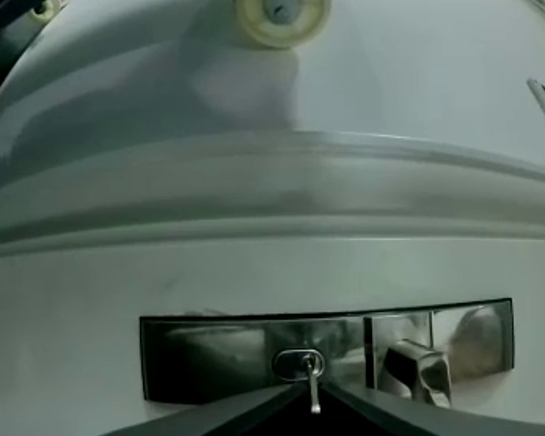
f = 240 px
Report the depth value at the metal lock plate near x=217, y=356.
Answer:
0.150 m.
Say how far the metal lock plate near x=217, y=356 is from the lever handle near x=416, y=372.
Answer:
0.132 m.
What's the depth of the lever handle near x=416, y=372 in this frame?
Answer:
0.095 m.
